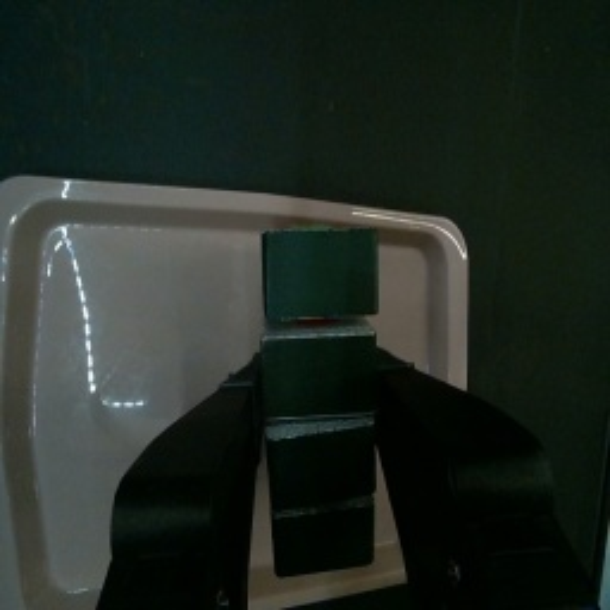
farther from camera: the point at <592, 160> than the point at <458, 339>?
yes
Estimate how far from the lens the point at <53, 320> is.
15.1 cm
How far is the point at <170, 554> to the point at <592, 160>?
27.7 cm
